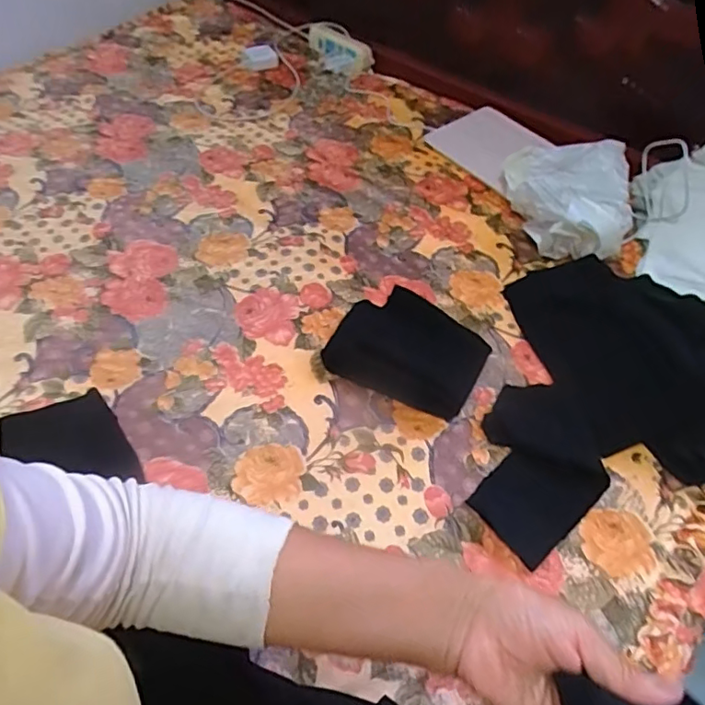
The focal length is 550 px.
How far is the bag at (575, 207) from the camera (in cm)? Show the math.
Opposite edges: (503, 190), (629, 190)
True span: about 19.8 cm
Span in pixels = 629 - 503 = 126 px
Distance = focal length * true span / span in pixels = 550 * 19.8 / 126 = 86.4 cm
